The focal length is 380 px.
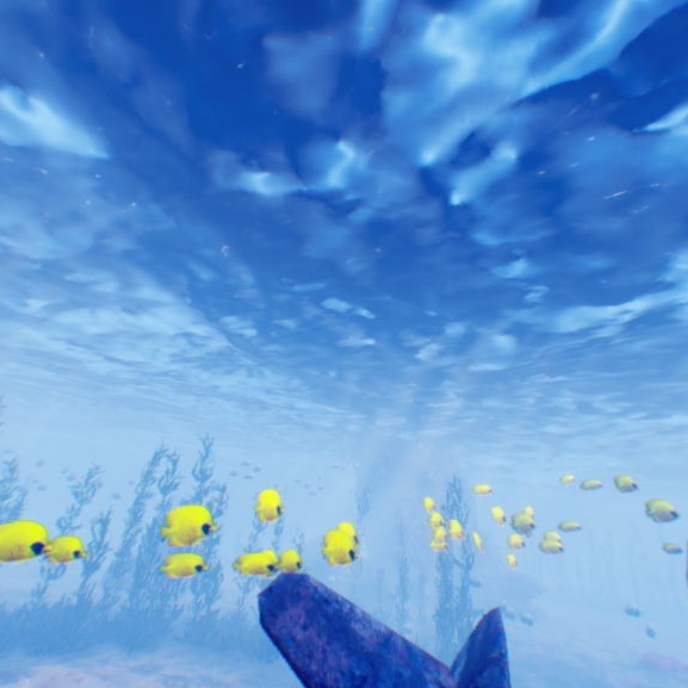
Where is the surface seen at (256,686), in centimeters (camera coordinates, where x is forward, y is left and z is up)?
(1284, 290, -1148)

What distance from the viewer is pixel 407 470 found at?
34.8m

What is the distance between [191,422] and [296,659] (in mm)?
39587

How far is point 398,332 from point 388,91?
10093 millimetres

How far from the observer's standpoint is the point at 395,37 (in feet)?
21.5

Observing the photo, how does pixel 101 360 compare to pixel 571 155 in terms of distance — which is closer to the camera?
pixel 571 155

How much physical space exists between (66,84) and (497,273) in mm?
11755

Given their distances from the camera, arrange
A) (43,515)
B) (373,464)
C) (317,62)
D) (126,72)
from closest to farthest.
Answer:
(317,62) < (126,72) < (373,464) < (43,515)

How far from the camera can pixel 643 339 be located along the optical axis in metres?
14.5

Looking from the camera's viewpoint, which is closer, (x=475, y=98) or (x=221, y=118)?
(x=475, y=98)

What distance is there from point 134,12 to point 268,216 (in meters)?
4.91

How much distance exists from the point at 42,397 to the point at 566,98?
45.3m

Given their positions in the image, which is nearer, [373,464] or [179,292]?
[179,292]

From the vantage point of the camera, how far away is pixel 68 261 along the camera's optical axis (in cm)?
1440

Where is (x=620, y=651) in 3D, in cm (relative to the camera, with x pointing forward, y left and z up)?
(2154, -1602, -1779)

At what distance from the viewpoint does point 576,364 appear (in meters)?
17.1

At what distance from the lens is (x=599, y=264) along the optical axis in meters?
11.0

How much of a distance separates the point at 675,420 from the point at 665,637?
57.2 ft

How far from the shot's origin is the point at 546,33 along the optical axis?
6.22 meters

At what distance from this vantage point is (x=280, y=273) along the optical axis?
529 inches

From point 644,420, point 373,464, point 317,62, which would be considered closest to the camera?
point 317,62

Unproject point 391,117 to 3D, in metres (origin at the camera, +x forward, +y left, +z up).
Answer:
(7.84, -0.99, 4.66)

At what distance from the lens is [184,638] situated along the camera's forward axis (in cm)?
1571
